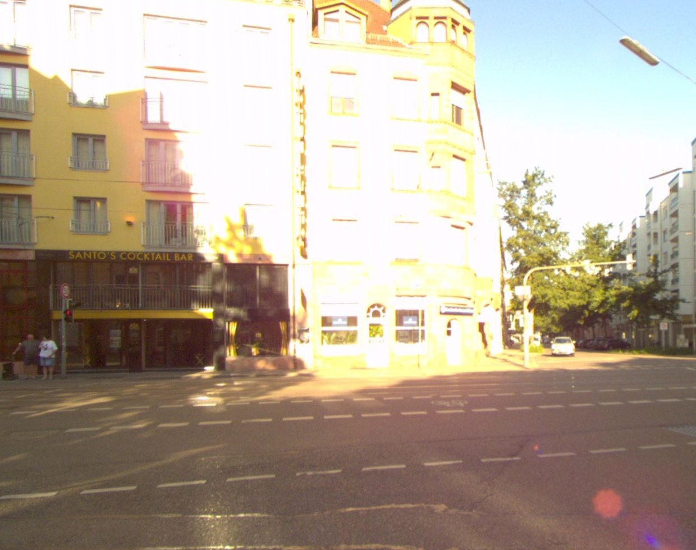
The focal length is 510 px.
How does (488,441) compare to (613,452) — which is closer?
(613,452)

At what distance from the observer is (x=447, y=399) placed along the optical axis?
12247mm

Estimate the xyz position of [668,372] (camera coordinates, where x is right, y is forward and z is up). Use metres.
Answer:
(13.14, 18.81, -3.88)

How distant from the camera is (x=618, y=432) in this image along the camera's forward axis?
24.0 ft

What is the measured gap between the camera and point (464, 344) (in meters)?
26.1

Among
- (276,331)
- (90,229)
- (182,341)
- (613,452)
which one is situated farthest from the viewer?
(182,341)

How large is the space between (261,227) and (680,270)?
48.2m

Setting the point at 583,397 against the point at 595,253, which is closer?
the point at 583,397

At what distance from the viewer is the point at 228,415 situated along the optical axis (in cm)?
1067

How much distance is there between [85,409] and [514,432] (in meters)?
9.79

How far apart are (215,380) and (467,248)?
1388 cm

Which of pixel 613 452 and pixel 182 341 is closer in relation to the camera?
pixel 613 452

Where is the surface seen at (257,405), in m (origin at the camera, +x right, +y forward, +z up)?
(-2.01, 12.08, -3.07)

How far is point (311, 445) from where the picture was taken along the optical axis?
24.7 ft

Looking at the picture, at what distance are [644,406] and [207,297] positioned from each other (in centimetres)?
1933

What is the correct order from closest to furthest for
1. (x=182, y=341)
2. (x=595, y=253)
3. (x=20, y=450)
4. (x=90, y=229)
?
(x=20, y=450), (x=90, y=229), (x=182, y=341), (x=595, y=253)

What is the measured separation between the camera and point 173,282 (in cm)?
2466

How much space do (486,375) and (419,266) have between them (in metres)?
7.36

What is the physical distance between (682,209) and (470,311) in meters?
36.7

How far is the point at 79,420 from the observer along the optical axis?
10727 mm

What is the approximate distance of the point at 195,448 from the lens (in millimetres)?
7674

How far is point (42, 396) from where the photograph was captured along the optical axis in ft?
52.3

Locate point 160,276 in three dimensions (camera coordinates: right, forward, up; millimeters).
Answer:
(-8131, 24727, -208)
